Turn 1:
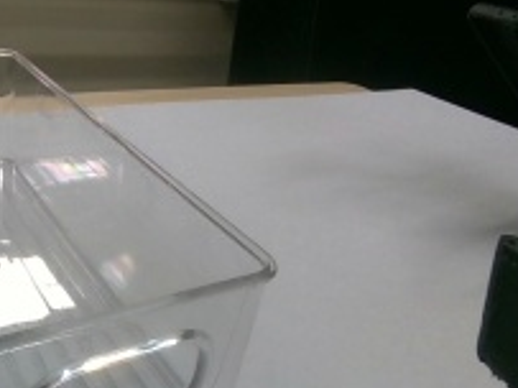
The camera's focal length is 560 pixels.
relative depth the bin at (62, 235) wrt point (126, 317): 0.15 m
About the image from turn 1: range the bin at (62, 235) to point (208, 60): 1.83 m
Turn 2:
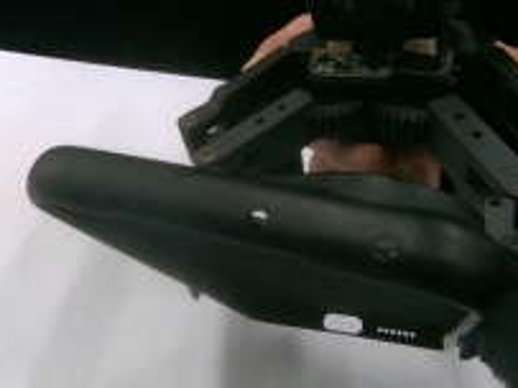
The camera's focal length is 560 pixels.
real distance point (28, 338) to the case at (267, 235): 0.18 m
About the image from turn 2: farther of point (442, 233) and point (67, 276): Point (67, 276)
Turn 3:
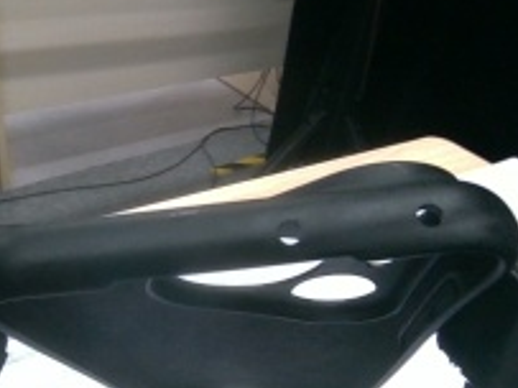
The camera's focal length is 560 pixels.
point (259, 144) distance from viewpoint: 2.16 m
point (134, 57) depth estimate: 1.66 m
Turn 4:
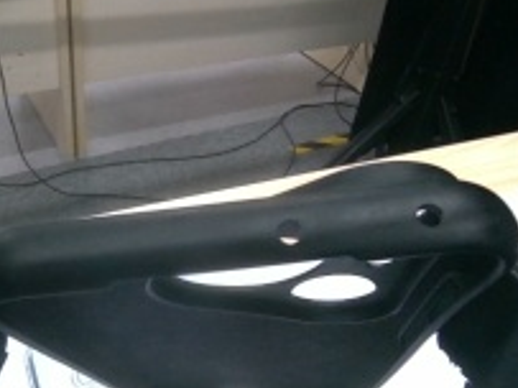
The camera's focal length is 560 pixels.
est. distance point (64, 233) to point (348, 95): 2.27 m
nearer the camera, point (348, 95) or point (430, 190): Point (430, 190)
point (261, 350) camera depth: 0.10 m
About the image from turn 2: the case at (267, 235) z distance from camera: 0.09 m
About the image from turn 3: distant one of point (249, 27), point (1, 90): Point (249, 27)
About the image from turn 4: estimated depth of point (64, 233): 0.08 m
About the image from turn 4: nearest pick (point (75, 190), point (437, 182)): Point (437, 182)
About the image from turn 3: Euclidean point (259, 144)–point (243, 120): 0.19 m
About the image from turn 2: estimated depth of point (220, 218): 0.09 m
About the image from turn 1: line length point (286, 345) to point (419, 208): 0.21 m
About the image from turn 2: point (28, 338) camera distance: 0.23 m
